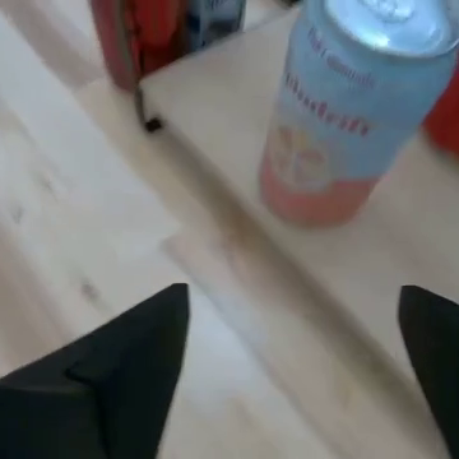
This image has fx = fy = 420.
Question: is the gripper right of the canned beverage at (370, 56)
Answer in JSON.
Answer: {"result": false}

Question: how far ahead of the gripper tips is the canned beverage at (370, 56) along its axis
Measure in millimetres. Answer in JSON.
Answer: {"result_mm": 59}

